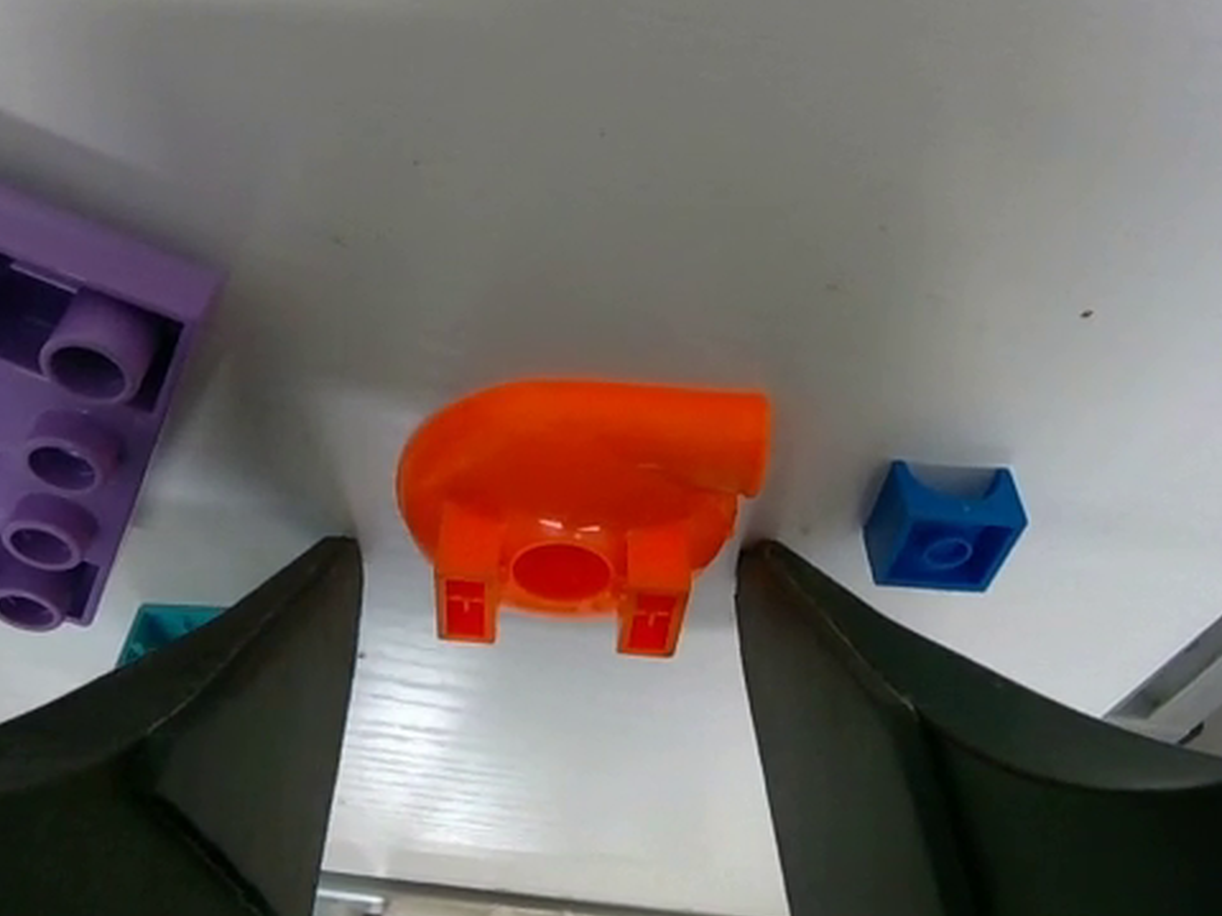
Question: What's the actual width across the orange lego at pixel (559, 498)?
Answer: The breadth of the orange lego at pixel (559, 498) is about 4.5 centimeters.

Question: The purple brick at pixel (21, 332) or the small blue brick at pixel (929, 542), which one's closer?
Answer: Depth-wise, of the small blue brick at pixel (929, 542) and the purple brick at pixel (21, 332), the nearer is the purple brick.

